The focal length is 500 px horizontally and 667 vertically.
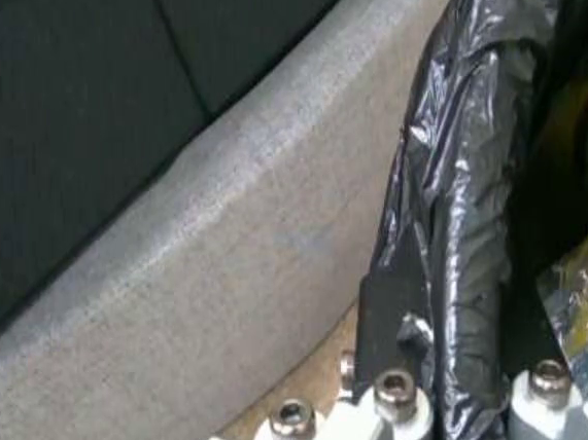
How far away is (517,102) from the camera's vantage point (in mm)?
112

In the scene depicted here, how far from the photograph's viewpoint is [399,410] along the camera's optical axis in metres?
0.092

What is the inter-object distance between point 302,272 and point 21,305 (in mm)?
181

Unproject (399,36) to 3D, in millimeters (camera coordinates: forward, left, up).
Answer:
(360, -77, 99)

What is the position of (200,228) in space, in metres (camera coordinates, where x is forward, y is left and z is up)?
(0.313, 0.055, -0.005)

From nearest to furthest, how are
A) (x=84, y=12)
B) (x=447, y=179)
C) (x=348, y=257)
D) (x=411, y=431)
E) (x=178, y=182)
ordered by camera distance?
(x=411, y=431) < (x=447, y=179) < (x=84, y=12) < (x=178, y=182) < (x=348, y=257)

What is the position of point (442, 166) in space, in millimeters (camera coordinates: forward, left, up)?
(115, -35, 10)

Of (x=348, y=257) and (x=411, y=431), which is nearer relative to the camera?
(x=411, y=431)

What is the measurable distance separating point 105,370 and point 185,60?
152 mm

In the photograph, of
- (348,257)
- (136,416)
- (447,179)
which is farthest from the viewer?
(348,257)

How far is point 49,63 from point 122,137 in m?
0.047

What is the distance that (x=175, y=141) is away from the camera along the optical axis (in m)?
0.318

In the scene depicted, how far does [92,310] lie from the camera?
11.84 inches

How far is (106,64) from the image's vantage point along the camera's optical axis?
27.6cm

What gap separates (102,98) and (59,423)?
0.159 m

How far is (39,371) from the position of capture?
0.992ft

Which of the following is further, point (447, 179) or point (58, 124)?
point (58, 124)

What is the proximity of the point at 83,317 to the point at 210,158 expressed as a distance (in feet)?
0.328

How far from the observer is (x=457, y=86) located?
0.116 m

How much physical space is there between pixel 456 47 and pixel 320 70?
8.90 inches

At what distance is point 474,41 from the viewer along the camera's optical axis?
0.381 feet

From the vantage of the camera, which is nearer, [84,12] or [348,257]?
[84,12]

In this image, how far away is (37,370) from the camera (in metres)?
0.302
